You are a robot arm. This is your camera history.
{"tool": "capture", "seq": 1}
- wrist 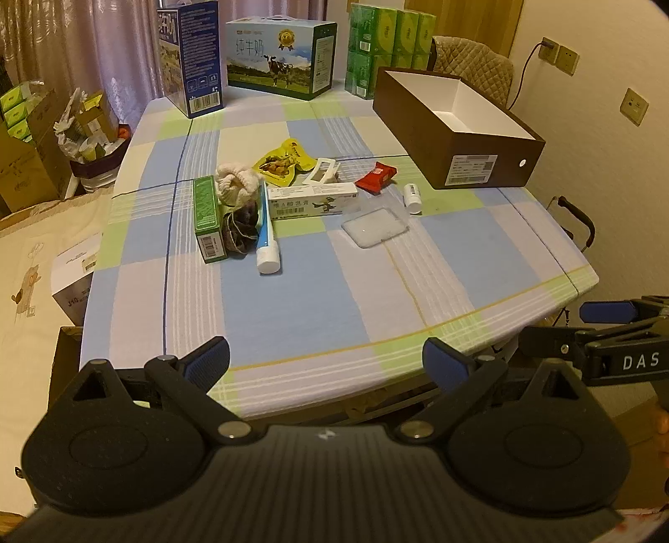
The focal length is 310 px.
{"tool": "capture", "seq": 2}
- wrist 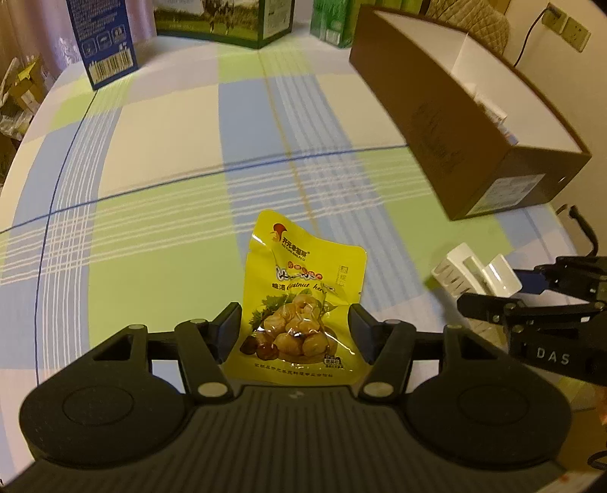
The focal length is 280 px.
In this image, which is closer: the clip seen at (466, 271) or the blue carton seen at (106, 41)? the clip
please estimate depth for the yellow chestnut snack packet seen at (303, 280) around 6.8 inches
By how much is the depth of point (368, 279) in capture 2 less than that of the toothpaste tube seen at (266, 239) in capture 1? 5.2 inches
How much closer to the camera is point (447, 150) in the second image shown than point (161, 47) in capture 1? 12.1 inches
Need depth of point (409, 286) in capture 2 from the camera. around 9.3 inches
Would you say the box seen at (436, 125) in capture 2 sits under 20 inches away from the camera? yes
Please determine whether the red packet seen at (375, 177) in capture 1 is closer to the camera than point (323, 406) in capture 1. no
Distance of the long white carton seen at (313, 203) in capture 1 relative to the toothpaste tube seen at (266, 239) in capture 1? around 3.6 inches
